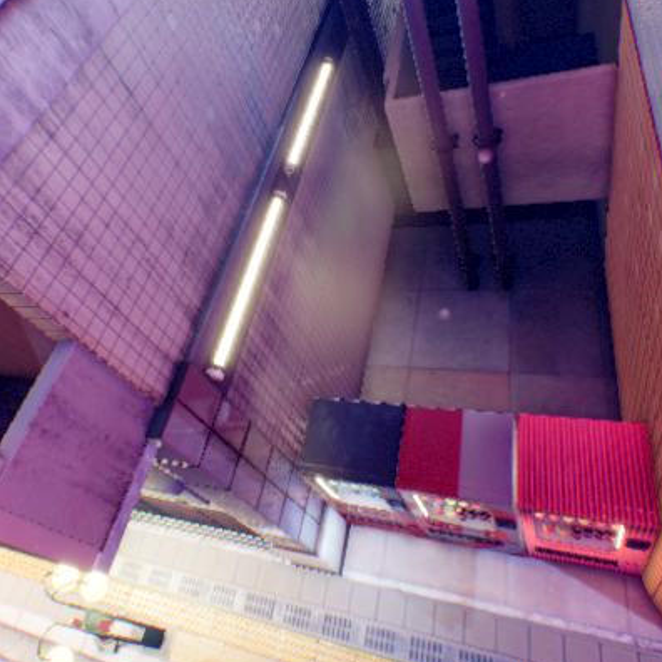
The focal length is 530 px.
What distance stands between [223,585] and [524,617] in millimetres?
3892

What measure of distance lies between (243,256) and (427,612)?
491 centimetres

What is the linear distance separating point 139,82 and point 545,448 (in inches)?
195

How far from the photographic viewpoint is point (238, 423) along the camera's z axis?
5153 mm

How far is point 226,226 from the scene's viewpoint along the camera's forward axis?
5031 millimetres

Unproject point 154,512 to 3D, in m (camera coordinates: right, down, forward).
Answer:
(-2.82, 2.80, 8.72)

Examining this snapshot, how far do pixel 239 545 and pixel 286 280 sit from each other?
166 inches

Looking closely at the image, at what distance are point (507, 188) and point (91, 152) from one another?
6.02 m

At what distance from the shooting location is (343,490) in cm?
720

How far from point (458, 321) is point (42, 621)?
7.91 metres

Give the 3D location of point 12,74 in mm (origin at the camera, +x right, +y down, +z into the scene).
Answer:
(-1864, -1495, 2818)

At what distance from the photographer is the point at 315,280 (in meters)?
7.07

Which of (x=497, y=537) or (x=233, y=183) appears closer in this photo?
(x=233, y=183)

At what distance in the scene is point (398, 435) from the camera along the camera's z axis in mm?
6069

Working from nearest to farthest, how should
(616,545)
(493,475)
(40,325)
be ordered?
(40,325)
(493,475)
(616,545)

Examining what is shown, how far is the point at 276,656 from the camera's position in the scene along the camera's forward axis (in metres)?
7.31

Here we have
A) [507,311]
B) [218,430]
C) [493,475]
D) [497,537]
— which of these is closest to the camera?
[218,430]

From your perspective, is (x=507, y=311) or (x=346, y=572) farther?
(x=507, y=311)

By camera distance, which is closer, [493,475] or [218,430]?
[218,430]

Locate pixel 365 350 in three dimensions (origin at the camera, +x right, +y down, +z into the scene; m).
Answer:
(0.53, 0.26, 9.08)

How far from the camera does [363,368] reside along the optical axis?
8997mm

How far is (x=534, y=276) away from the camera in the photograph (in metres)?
9.02

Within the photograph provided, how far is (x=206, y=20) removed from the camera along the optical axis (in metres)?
4.57
